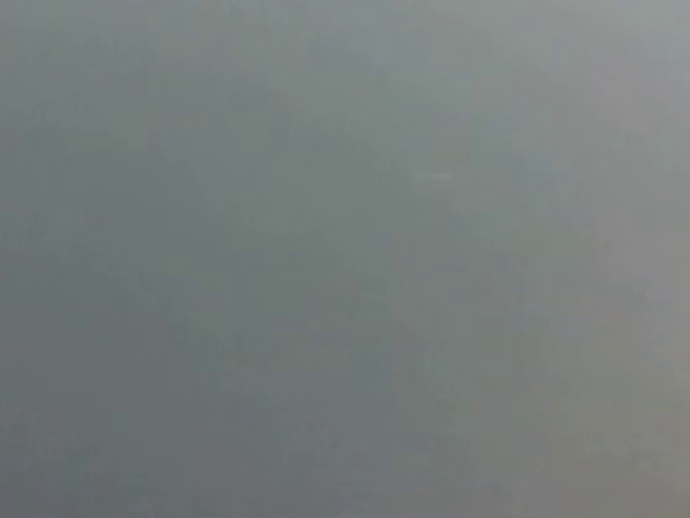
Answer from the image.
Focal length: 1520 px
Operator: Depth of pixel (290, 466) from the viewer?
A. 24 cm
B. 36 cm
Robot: A.
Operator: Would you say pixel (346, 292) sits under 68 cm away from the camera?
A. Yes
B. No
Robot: A.
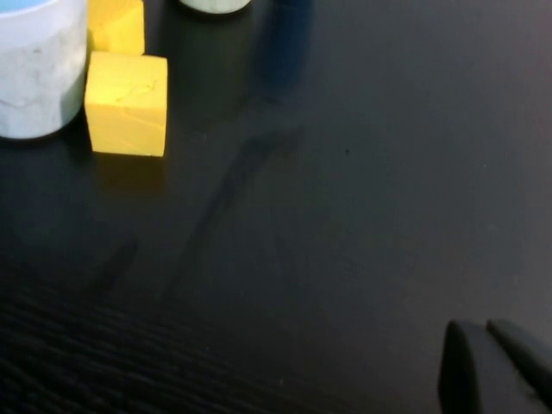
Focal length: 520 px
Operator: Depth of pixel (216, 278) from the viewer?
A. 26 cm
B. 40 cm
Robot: A.
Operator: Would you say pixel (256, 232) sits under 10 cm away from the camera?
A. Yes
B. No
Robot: B.
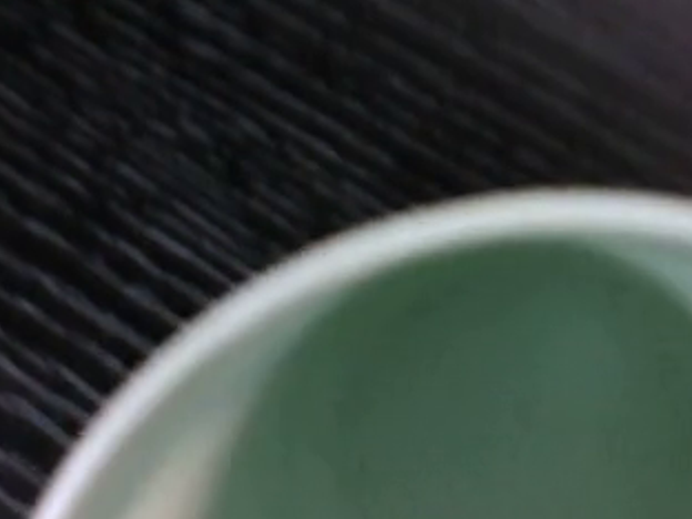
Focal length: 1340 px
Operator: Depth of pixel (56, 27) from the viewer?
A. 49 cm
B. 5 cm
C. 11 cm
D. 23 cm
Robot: D.
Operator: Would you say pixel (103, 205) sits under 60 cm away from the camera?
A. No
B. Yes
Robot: B.
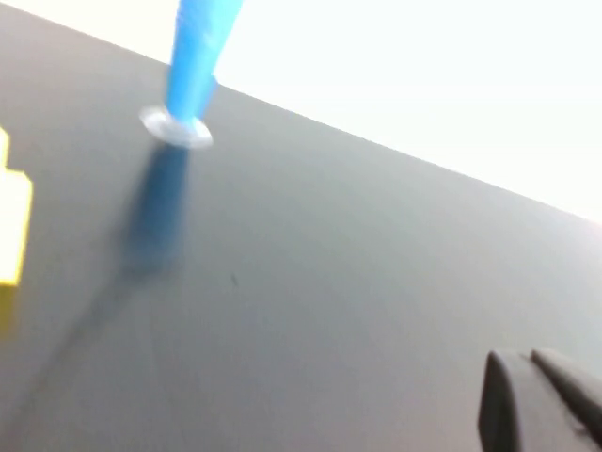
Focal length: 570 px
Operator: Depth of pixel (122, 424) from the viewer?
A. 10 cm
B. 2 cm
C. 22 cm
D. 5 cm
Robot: C.
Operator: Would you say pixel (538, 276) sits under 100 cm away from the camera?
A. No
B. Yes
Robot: B.
